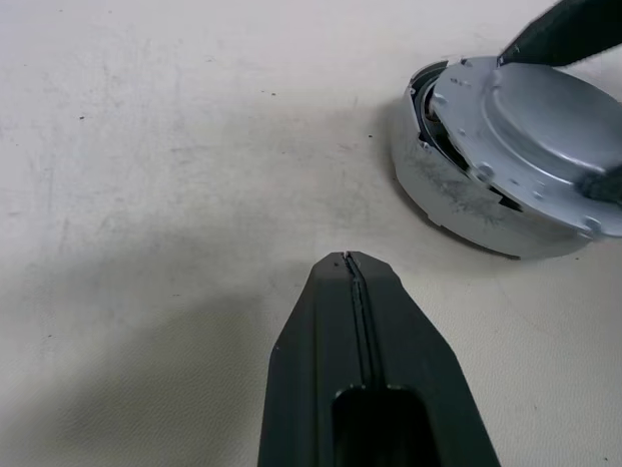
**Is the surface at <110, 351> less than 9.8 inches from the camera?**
Yes.

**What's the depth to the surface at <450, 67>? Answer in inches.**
The camera is 6.1 inches from the surface at <450, 67>.

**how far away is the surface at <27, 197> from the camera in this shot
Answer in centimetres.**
Roughly 13.5 centimetres.

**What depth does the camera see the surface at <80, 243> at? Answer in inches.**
Maybe 5.0 inches.

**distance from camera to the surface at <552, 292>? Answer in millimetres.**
Depth: 143 millimetres.

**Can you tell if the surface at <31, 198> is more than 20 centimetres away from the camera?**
No.

